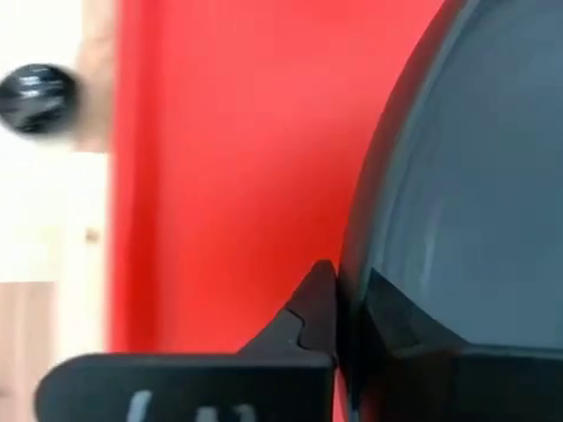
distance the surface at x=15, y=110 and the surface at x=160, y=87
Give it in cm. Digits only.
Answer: 7.3
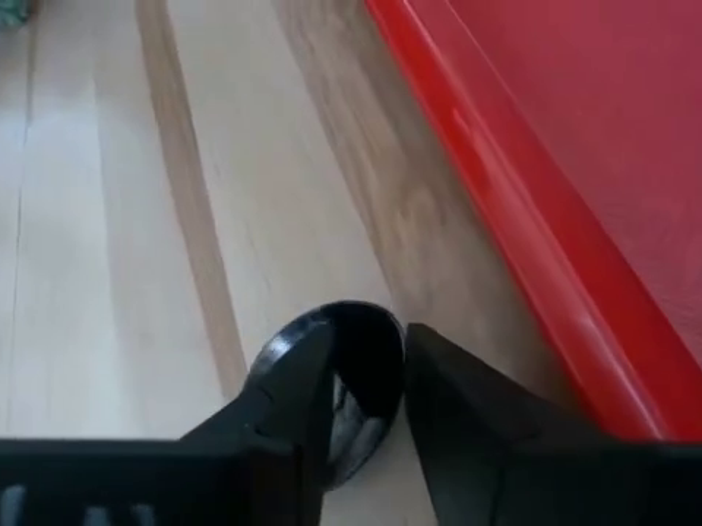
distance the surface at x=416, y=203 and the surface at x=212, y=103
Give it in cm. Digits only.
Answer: 7.9
